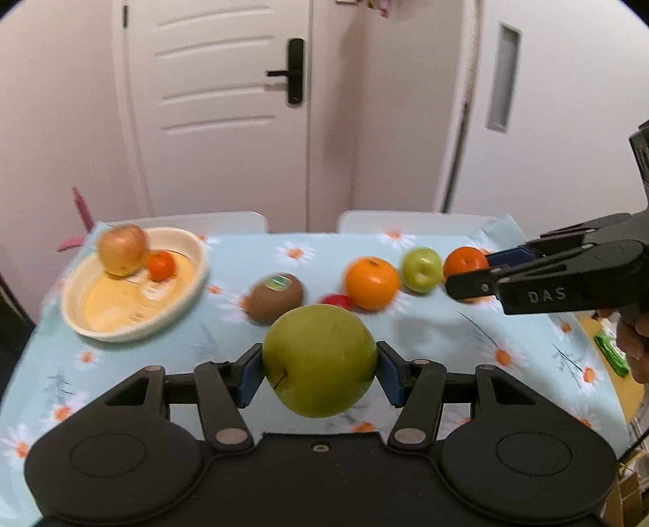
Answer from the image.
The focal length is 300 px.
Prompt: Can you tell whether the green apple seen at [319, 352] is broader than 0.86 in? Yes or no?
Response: Yes.

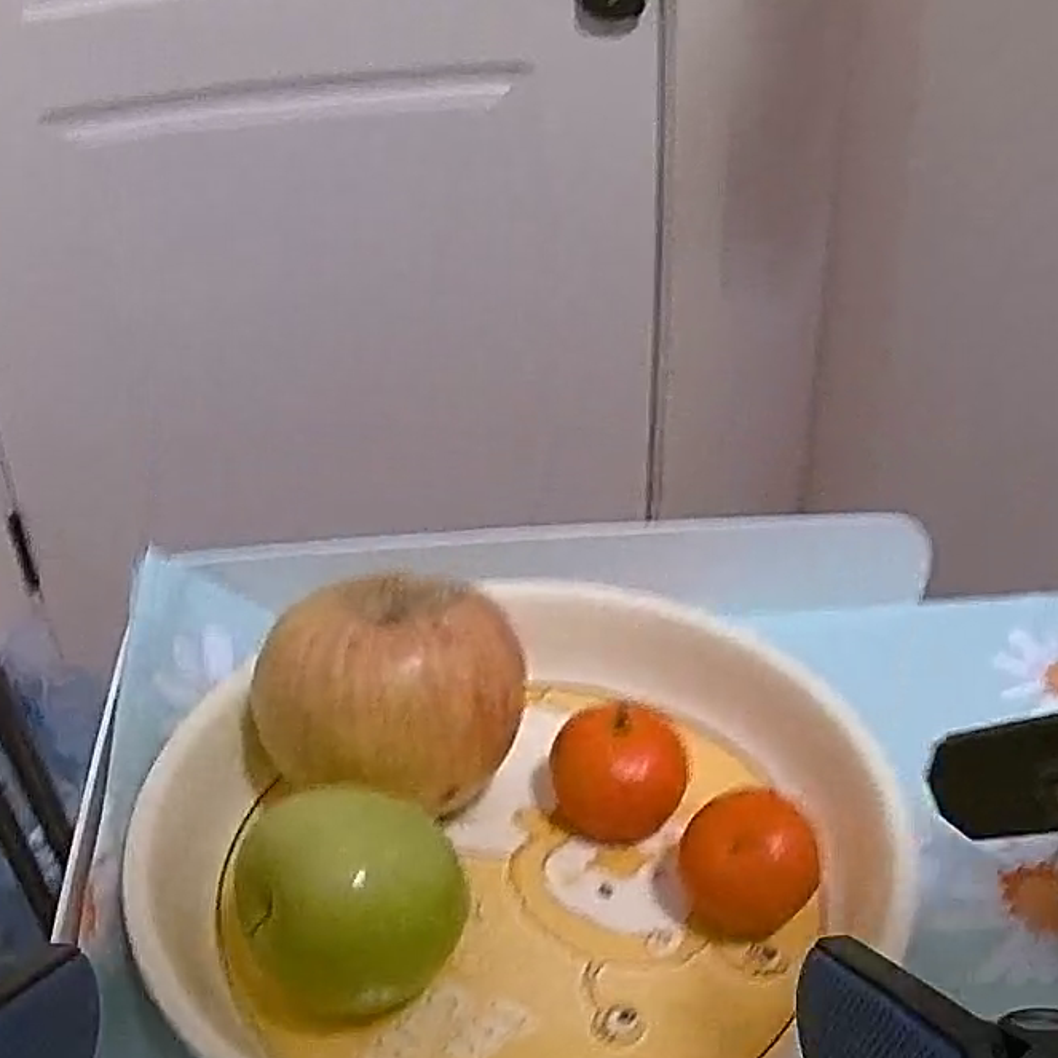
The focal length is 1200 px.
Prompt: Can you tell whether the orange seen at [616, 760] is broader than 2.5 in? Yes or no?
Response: No.

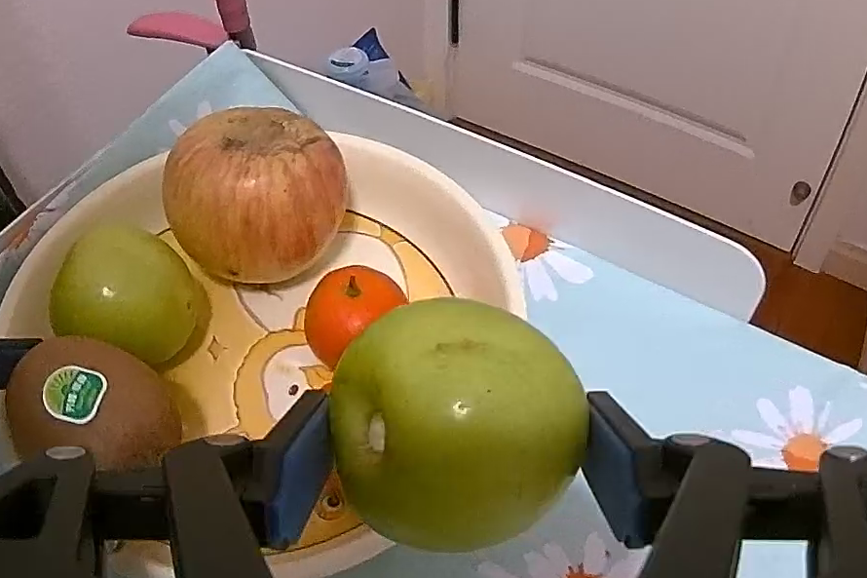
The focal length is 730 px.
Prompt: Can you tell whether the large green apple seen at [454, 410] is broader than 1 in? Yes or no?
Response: Yes.

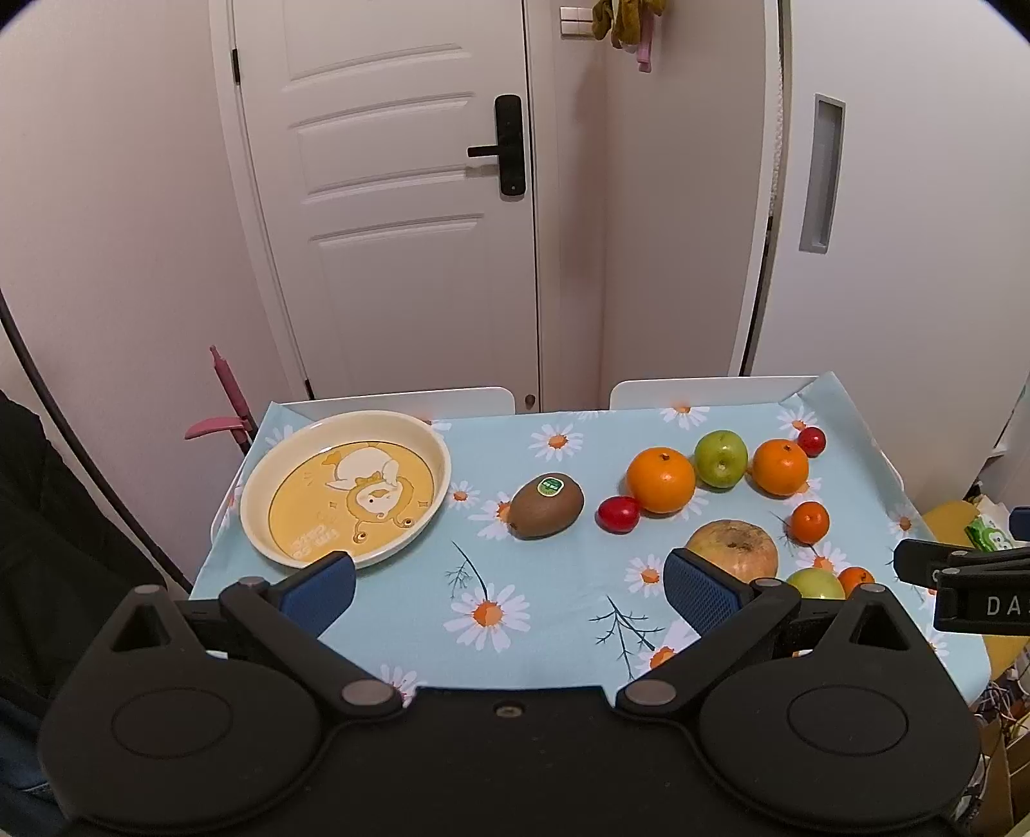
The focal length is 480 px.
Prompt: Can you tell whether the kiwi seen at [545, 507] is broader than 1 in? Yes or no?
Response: Yes.

